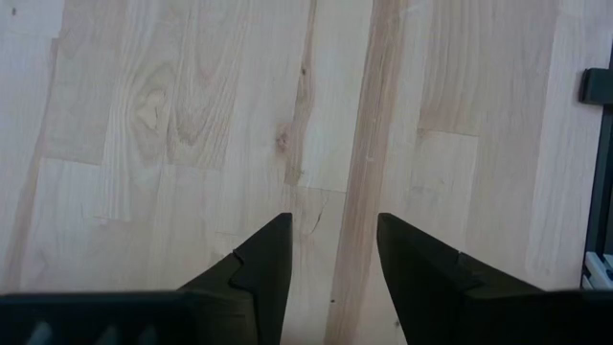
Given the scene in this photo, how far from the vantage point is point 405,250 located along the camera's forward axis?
8.2 cm

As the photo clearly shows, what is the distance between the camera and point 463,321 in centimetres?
5.8

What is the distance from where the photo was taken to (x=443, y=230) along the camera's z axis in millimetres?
231

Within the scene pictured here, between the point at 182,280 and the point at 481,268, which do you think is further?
the point at 182,280

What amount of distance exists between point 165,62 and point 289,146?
0.114m

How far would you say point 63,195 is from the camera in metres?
0.233

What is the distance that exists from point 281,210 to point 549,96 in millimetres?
221

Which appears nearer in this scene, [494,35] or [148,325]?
[148,325]

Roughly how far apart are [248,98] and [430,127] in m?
0.139

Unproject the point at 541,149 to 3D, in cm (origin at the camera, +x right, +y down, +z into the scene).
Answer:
(17.7, -2.0, 23.3)

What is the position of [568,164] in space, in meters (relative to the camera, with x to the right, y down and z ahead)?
(0.197, -0.009, 0.233)

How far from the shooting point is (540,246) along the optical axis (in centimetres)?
23.2

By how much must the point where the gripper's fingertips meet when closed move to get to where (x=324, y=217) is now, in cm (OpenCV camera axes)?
(0.1, 1.2, 12.2)

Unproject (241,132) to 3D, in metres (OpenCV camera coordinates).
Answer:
(-0.050, -0.032, 0.233)

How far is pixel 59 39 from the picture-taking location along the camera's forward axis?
9.23 inches

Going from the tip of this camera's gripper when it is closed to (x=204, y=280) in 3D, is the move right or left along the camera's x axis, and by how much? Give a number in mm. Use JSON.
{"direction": "left", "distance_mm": 31}

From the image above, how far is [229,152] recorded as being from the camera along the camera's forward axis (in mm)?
233

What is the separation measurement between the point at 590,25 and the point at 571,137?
0.087m

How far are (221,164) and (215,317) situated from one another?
201mm

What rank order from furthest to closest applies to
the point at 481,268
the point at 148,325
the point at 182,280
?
1. the point at 182,280
2. the point at 481,268
3. the point at 148,325

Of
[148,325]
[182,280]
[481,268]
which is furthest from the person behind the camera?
[182,280]

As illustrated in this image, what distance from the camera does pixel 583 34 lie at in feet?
0.769

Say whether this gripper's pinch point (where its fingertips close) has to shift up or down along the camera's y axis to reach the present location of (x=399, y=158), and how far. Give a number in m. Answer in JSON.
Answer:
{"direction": "up", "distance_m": 0.032}

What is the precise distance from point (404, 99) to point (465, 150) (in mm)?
61

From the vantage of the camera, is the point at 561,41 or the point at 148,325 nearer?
the point at 148,325

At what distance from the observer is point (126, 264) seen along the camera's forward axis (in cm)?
23.1

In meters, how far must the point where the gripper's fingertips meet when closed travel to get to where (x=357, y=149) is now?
0.132
